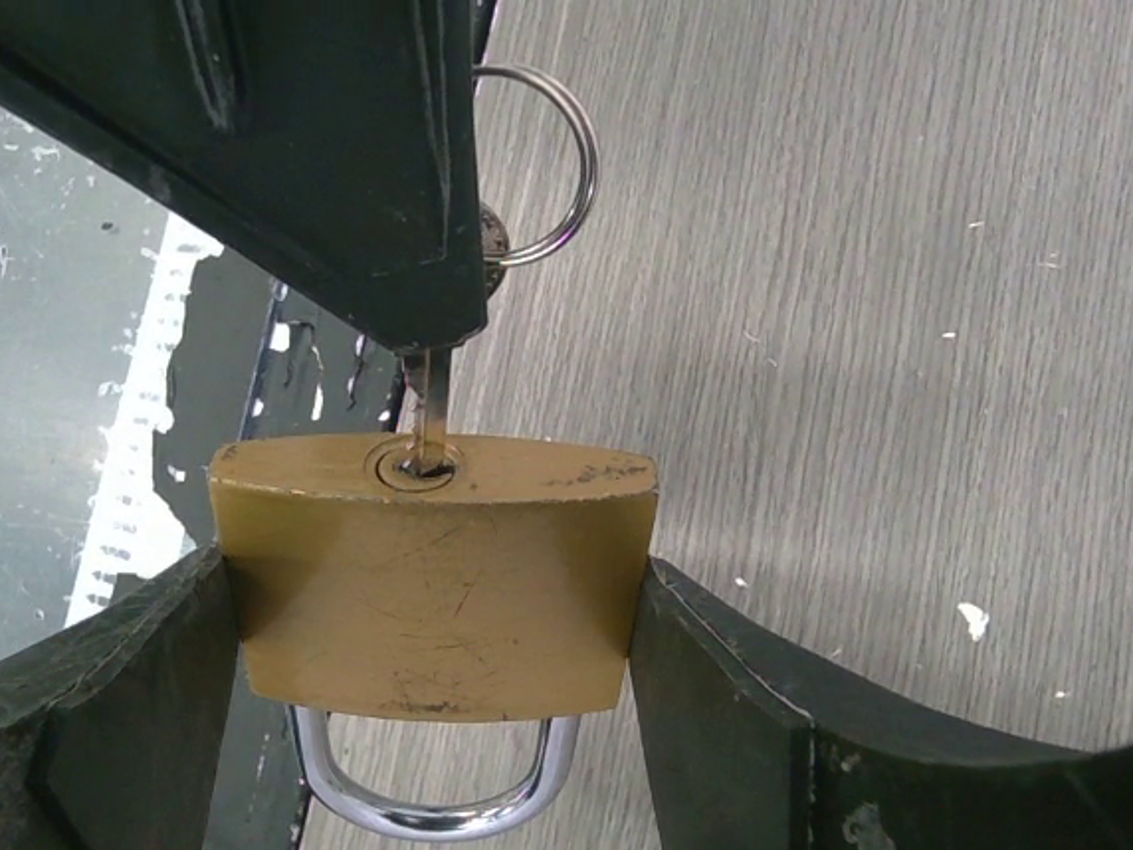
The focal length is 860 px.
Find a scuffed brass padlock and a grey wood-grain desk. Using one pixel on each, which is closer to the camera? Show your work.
Scuffed brass padlock: at (430, 575), depth ≈ 13.0 cm
Grey wood-grain desk: at (995, 298), depth ≈ 24.9 cm
Depths: 13.0 < 24.9
Answer: scuffed brass padlock
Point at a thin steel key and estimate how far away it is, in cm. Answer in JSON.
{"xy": [424, 415], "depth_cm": 12.6}
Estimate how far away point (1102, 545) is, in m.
0.230
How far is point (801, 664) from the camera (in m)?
0.097
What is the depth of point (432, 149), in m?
0.089
